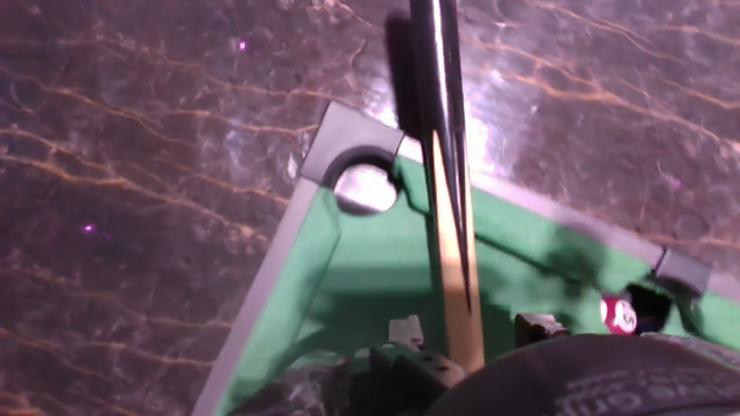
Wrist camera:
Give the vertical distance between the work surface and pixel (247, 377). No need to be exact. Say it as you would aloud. three inches
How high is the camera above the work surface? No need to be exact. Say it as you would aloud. twelve inches
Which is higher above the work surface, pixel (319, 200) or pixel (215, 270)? pixel (319, 200)
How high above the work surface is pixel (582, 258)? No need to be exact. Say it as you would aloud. three inches
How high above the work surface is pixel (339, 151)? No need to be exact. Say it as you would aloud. three inches
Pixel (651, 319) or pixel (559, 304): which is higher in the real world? pixel (559, 304)
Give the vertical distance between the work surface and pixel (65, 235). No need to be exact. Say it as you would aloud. zero inches
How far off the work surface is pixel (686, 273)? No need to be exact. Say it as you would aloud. three inches
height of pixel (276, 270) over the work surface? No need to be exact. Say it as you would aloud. three inches
